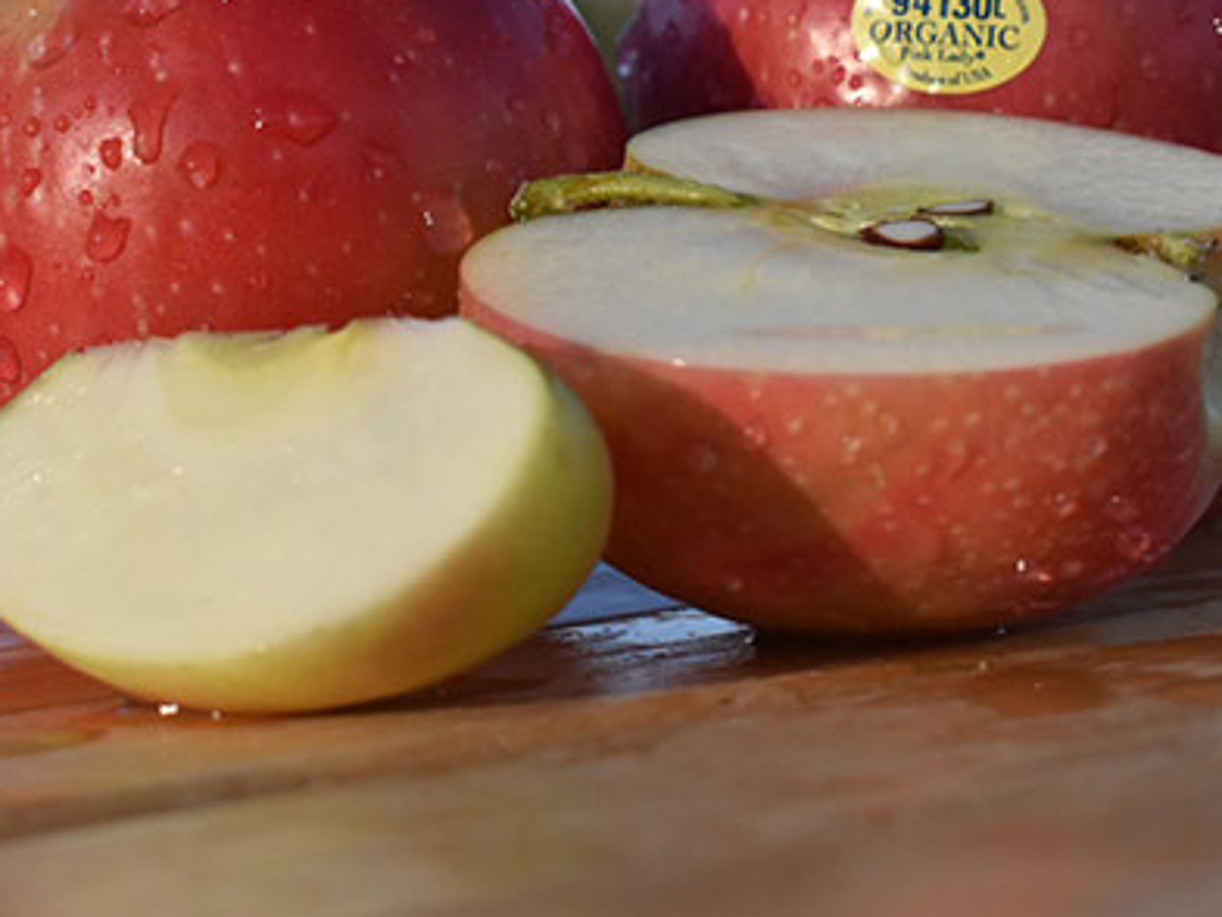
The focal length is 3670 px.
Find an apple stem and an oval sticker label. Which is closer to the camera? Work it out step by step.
Apple stem: at (618, 194), depth ≈ 35.6 cm
Oval sticker label: at (949, 20), depth ≈ 40.1 cm
Depths: 35.6 < 40.1
Closer: apple stem
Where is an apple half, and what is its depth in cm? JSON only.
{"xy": [899, 354], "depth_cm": 32.8}
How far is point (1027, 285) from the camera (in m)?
0.337
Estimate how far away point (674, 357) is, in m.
0.331
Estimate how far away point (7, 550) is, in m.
0.329
